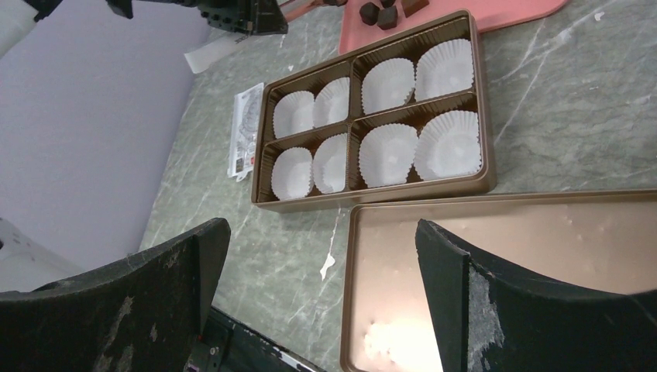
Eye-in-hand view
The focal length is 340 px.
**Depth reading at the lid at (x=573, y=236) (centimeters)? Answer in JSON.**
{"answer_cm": 31}

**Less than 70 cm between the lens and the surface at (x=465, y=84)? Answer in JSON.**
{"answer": true}

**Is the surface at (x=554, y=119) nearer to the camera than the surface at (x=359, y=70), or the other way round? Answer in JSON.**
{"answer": "surface at (x=554, y=119)"}

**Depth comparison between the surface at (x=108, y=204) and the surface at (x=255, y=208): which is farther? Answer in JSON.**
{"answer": "surface at (x=108, y=204)"}

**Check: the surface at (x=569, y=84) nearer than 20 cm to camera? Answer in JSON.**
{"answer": false}

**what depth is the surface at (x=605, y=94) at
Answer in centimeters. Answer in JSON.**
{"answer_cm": 32}

